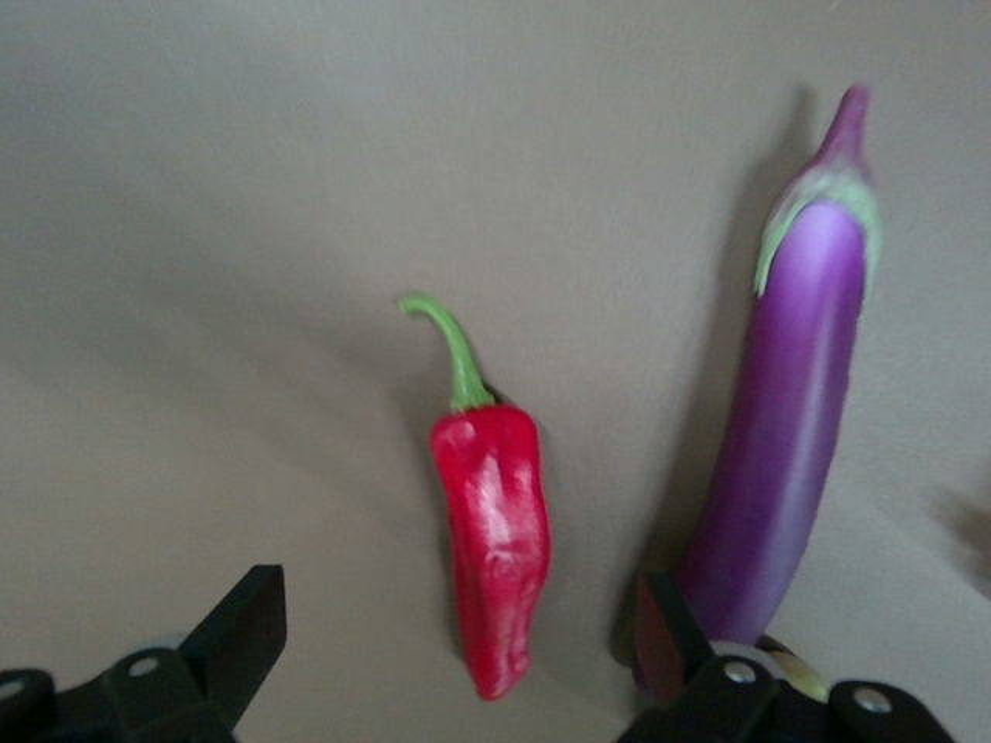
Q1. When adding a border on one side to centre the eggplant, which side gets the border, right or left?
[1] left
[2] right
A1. [2] right

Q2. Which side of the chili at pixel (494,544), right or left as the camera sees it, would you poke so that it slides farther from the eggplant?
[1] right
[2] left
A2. [1] right

